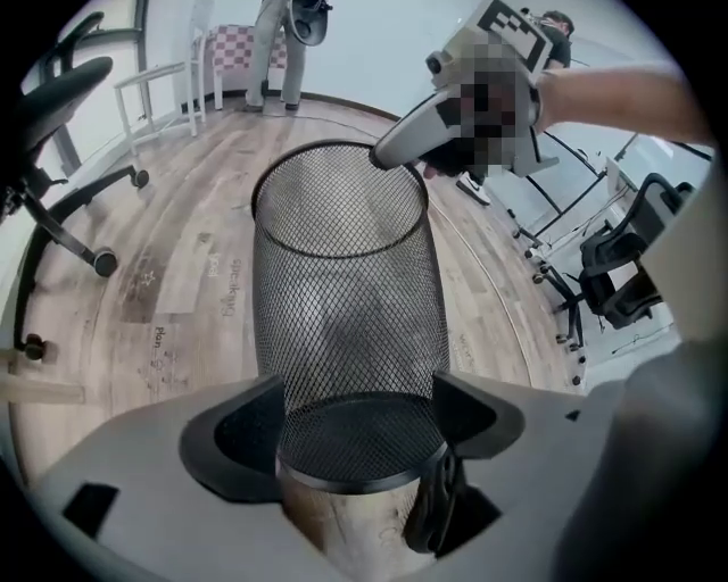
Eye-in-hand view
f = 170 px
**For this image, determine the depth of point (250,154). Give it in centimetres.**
Point (250,154) has a depth from the camera of 50.1cm.

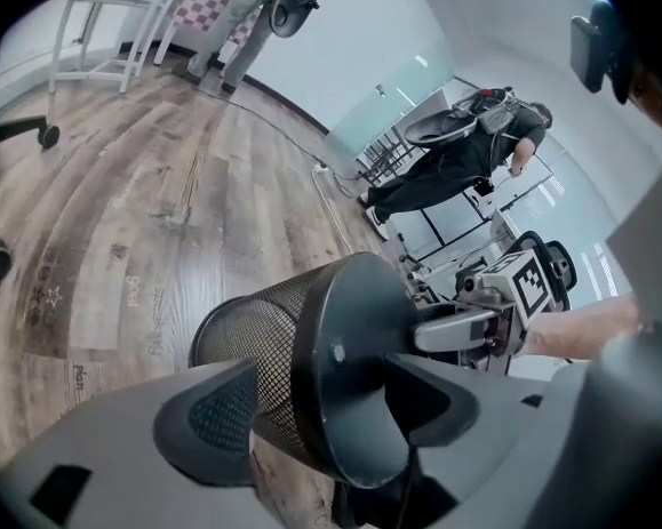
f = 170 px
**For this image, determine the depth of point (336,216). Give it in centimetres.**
Point (336,216) has a depth from the camera of 97.0cm.

